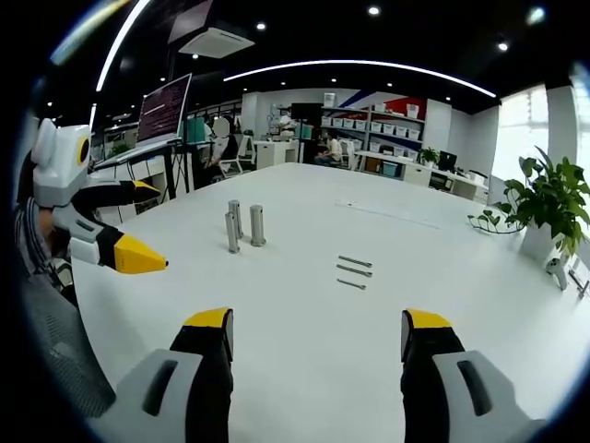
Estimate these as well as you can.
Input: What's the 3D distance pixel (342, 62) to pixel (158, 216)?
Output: about 4.49 m
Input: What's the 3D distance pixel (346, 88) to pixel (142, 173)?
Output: about 5.34 m
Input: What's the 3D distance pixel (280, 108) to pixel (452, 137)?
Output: about 4.91 m
